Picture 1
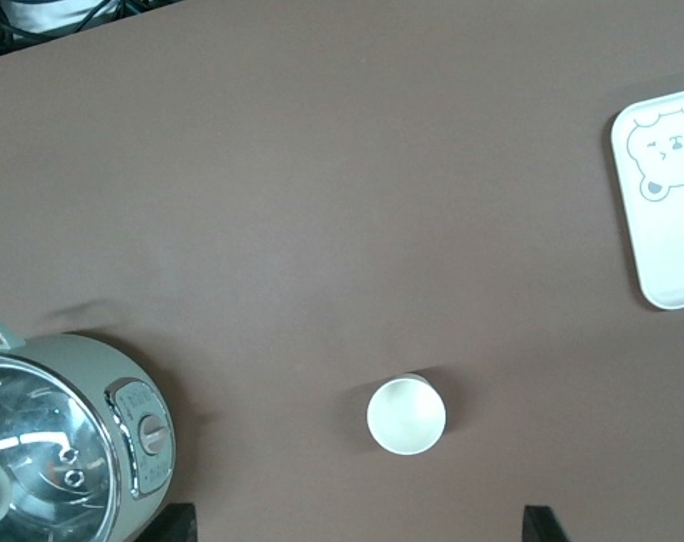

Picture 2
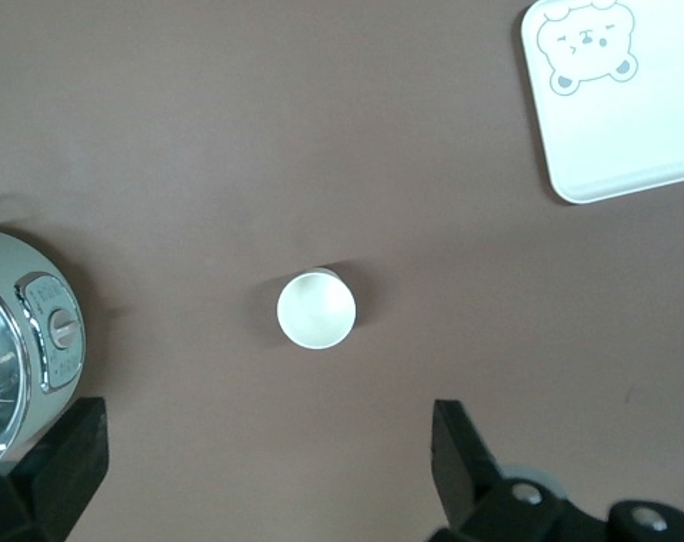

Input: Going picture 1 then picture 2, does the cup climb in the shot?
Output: yes
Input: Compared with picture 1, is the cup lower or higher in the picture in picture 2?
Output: higher
